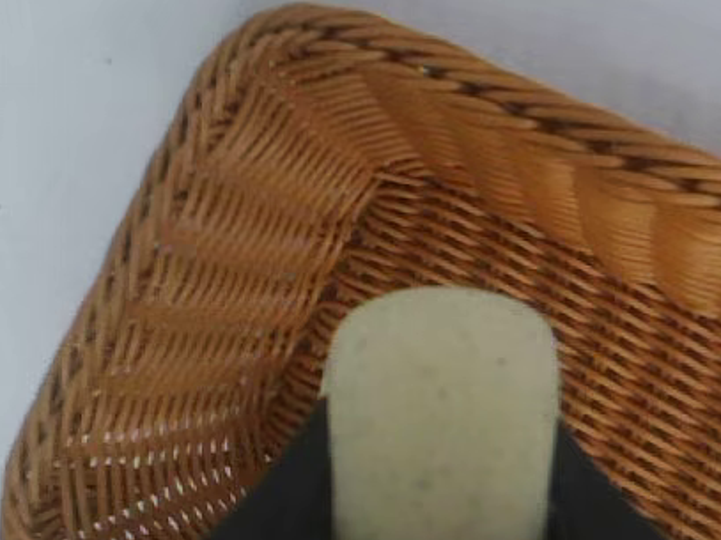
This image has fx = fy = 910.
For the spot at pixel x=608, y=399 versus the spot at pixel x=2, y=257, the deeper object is the spot at pixel x=2, y=257.
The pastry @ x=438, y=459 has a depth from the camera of 3.6 inches.
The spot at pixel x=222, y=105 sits 10.1 inches from the camera.
